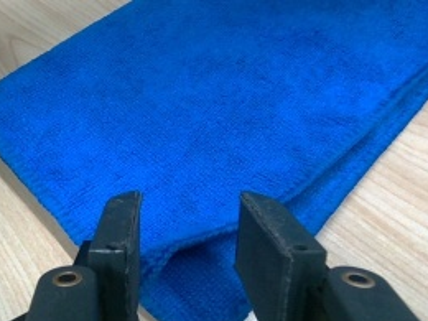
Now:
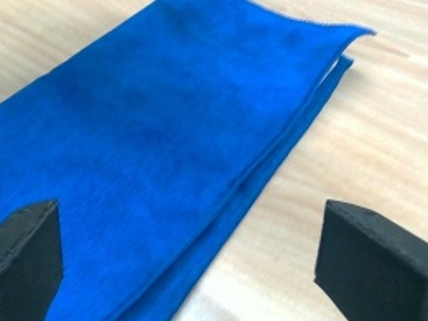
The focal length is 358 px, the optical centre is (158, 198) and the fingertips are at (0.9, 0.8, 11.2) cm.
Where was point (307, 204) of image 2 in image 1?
out of view
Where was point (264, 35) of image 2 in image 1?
out of view
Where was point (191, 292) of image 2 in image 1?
[345, 198]
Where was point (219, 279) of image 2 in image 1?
[375, 189]
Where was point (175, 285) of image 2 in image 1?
[329, 190]
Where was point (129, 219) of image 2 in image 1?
[278, 122]
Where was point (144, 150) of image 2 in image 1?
[291, 54]
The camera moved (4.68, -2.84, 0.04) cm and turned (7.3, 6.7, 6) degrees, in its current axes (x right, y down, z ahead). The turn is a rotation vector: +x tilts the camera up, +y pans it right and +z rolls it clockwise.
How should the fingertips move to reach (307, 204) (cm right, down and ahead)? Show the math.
Match in image 1: out of view, so can't triangulate
Depth by eye ≈ 18.2 cm
Right of the camera = (x - centre x) · depth / focal length = (307 - 158) · 18.2 / 358 = 7.6 cm
Down from the camera = (y - centre y) · depth / focal length = (204 - 198) · 18.2 / 358 = 0.3 cm
From the fingertips = (right, down, depth) - fingertips = (7.6, 0.3, 18.2) - (0.9, 0.8, 11.2) = (6.7, -0.5, 7.0) cm
Between the fingers? no
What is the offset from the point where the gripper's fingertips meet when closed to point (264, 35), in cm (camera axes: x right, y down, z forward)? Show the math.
Match in image 1: out of view, so can't triangulate
Depth by eye ≈ 25.2 cm
Right of the camera = (x - centre x) · depth / focal length = (264 - 158) · 25.2 / 358 = 7.5 cm
Down from the camera = (y - centre y) · depth / focal length = (35 - 198) · 25.2 / 358 = -11.5 cm
From the fingertips = (right, down, depth) - fingertips = (7.5, -11.5, 25.2) - (0.9, 0.8, 11.2) = (6.6, -12.3, 14.0) cm
Between the fingers? no
